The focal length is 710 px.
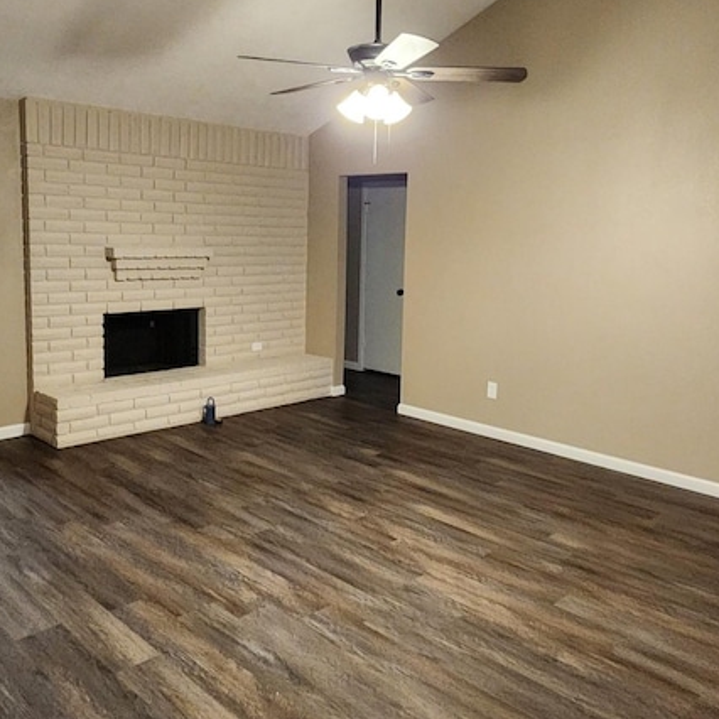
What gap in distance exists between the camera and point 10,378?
481 centimetres

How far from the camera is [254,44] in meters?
4.46

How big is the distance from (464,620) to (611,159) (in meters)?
2.97

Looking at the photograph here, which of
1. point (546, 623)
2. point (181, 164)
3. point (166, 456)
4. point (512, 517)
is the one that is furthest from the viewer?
point (181, 164)

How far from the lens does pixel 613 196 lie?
14.4 feet

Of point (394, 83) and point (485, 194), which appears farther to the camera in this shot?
point (485, 194)

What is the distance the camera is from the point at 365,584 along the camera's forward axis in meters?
3.06

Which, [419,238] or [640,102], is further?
[419,238]

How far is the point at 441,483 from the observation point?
4.28 m

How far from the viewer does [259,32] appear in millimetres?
4324

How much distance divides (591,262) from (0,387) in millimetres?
4039

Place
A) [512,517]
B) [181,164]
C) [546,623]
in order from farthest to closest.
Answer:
[181,164], [512,517], [546,623]

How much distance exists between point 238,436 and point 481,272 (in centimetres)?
211

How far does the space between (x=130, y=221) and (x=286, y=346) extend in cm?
189

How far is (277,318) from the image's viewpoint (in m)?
6.34

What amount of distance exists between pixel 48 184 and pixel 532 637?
4061 mm

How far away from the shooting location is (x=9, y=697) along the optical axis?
89.1 inches

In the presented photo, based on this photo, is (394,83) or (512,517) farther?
(512,517)

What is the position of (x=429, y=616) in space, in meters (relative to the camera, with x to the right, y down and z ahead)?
(0.27, 1.00, 2.83)

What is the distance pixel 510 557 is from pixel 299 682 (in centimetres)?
131

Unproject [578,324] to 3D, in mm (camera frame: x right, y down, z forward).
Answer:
(1422, -233, 4663)

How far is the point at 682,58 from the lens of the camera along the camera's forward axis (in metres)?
4.03

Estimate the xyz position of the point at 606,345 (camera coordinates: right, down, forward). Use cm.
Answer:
(157, -10, 455)
